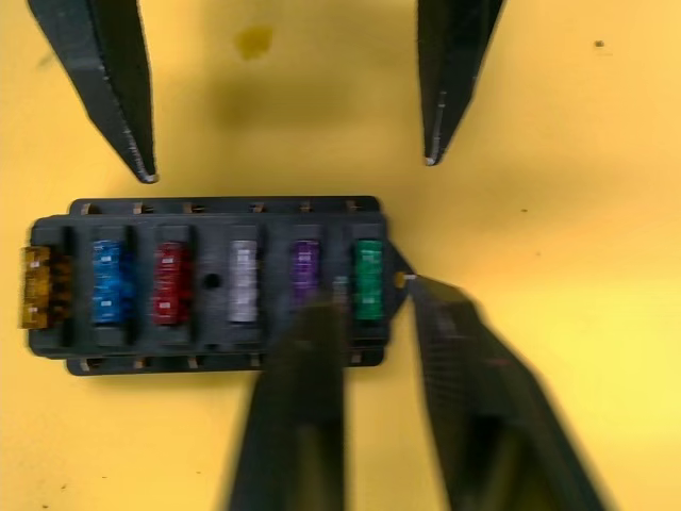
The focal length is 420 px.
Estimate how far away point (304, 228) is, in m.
0.106
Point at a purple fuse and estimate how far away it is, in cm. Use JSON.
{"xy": [305, 250], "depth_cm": 10.3}
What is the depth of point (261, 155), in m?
0.132
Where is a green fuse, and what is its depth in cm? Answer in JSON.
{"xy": [367, 249], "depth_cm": 10.6}
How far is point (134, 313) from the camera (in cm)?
10.1
